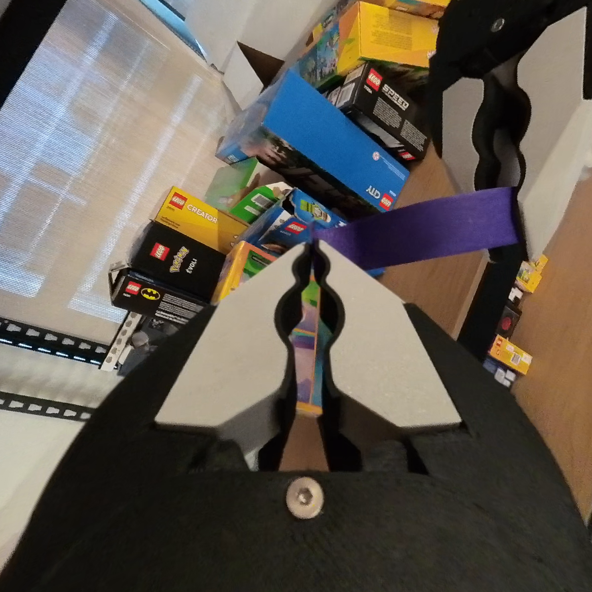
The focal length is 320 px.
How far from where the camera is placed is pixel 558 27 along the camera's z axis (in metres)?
0.122

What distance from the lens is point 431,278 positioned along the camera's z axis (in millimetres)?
356

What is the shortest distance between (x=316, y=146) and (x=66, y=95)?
0.570 meters

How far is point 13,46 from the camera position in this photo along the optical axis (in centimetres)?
56.2

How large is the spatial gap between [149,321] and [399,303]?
2.003ft

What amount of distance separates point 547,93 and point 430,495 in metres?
0.160

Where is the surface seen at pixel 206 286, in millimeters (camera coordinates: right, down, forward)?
(-139, -16, 520)

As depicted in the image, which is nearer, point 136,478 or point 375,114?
point 136,478

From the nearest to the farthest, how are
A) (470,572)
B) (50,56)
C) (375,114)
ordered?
1. (470,572)
2. (375,114)
3. (50,56)

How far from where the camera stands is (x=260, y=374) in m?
0.077

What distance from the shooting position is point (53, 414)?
2.302 feet

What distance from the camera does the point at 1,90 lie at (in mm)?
569

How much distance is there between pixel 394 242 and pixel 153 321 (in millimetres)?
581

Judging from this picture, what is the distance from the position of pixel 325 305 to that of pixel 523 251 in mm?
98

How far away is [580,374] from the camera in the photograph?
619 millimetres

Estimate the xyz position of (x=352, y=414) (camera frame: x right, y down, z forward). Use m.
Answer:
(0.012, 0.025, 0.071)

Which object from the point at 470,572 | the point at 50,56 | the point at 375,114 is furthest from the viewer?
the point at 50,56

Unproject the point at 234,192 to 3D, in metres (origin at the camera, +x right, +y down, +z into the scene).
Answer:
(-0.089, -0.153, 0.470)

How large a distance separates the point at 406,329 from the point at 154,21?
2.838 ft

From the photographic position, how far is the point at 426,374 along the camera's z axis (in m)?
0.074

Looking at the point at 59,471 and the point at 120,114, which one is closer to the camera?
the point at 59,471

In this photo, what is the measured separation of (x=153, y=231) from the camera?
0.470 metres

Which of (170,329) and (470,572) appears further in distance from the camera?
(170,329)
